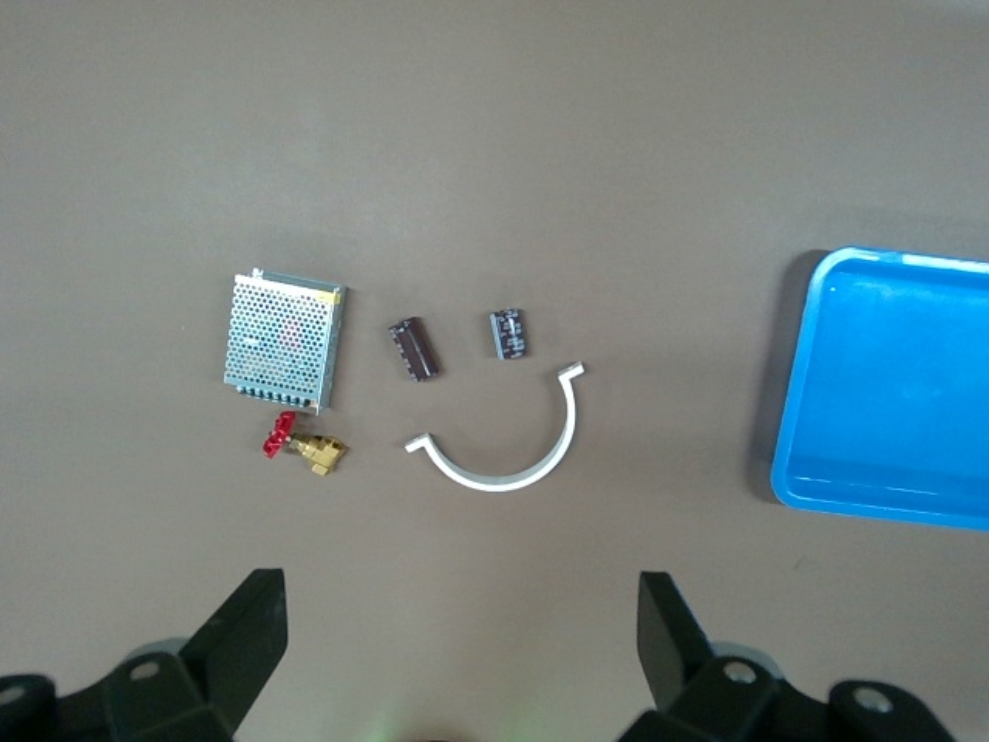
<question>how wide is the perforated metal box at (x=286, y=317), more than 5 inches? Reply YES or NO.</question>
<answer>NO.</answer>
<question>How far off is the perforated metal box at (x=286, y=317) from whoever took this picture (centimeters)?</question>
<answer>About 58.4 centimeters from the camera.</answer>
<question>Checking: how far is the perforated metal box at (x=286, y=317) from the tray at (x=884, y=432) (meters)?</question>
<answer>~0.619 meters</answer>
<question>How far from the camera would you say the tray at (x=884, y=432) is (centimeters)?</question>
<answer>61.6 centimeters, roughly.</answer>
